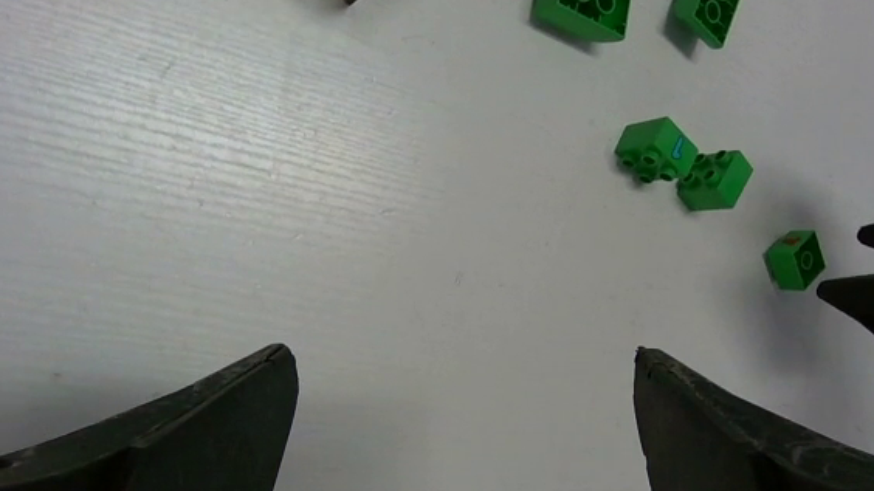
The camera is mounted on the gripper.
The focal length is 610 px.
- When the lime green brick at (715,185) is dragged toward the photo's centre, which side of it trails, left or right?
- right
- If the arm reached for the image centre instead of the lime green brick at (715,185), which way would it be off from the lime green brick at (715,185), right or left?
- left
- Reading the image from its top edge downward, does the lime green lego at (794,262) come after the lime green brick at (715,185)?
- yes
